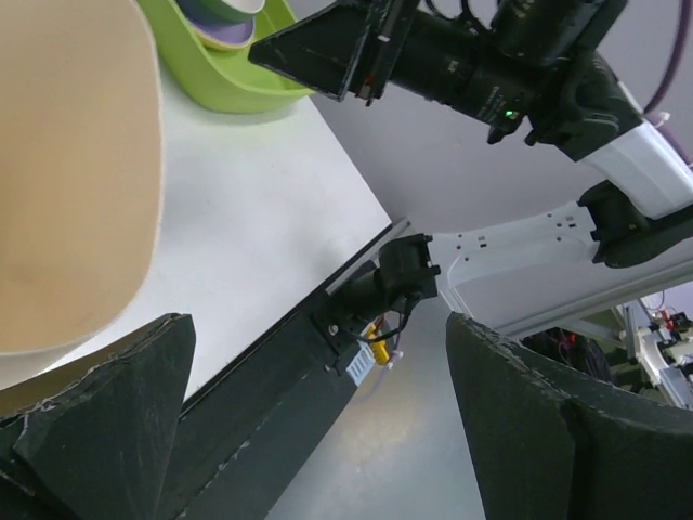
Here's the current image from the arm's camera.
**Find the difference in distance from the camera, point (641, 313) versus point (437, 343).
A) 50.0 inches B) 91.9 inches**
A) 50.0 inches

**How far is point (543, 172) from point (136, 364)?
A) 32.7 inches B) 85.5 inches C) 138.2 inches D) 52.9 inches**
A) 32.7 inches

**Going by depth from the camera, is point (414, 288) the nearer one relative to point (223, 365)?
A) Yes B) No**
B) No

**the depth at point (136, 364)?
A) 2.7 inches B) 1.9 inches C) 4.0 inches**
C) 4.0 inches

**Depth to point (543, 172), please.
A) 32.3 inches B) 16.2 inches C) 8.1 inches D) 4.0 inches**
A) 32.3 inches

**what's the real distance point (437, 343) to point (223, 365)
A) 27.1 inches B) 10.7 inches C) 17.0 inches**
C) 17.0 inches

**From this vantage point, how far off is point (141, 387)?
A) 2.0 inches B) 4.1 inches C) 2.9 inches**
B) 4.1 inches

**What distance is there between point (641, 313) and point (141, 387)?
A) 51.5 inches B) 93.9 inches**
B) 93.9 inches

